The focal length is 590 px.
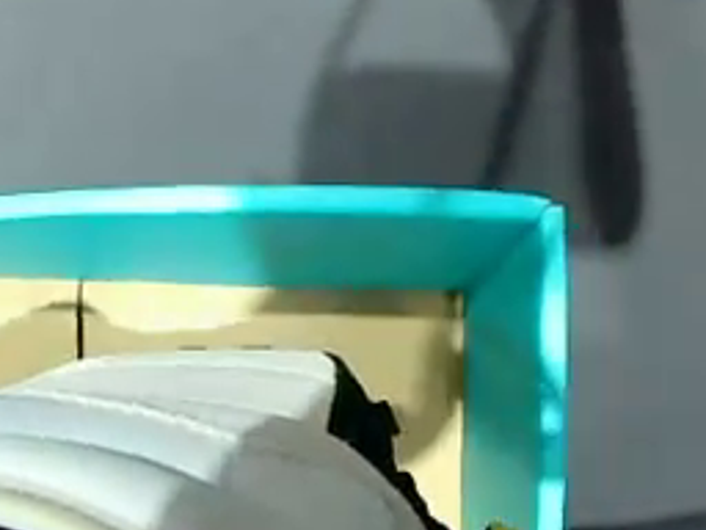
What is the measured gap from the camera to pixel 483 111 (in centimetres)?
32.0

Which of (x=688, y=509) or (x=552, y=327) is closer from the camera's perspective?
(x=552, y=327)

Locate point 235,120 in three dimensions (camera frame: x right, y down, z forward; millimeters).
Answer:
(-68, -82, 322)

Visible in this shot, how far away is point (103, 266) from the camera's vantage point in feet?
0.880

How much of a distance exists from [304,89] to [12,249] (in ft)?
0.587

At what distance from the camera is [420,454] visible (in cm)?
29.6

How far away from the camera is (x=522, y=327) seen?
0.635ft

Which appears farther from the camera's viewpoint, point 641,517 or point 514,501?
point 641,517

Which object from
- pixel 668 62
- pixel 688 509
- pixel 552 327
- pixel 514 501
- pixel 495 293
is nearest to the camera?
pixel 552 327

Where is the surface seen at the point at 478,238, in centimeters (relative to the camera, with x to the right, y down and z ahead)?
(4.2, -0.9, 19.5)

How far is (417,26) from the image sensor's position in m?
0.326

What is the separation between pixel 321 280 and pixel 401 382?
0.068 metres

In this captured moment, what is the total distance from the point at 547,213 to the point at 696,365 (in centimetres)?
20.8

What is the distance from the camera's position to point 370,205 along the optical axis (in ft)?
0.561

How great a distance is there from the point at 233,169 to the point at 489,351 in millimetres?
172

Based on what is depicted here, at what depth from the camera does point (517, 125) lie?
0.319 m

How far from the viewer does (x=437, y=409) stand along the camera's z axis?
0.298 meters

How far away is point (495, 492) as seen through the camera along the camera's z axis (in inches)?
8.63

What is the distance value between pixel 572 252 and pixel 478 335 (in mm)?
88

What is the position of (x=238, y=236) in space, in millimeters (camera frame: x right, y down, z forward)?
(-41, -11, 205)

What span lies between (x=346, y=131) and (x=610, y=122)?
15.6 centimetres

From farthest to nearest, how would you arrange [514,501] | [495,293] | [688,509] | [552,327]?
[688,509], [495,293], [514,501], [552,327]

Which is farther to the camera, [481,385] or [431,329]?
[431,329]
